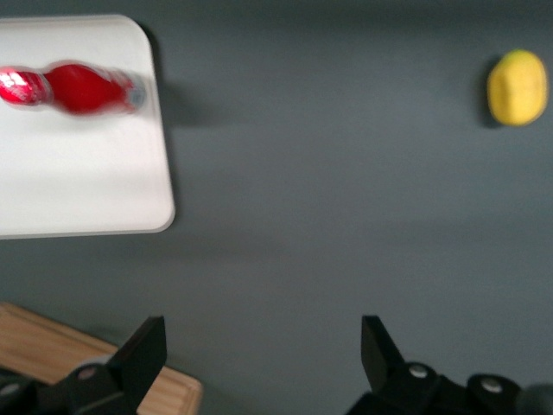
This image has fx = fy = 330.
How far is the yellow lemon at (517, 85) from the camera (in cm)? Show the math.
Physical size ≈ 8.5 cm
Edge pixels: (517, 49), (517, 125)
Size in the image = 125 - 49 = 76 px
Depth = focal length · physical size / size in the image = 330 · 8.5 / 76 = 36.9 cm
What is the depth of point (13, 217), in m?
0.455
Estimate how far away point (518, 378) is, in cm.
56.3
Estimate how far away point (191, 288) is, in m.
0.496
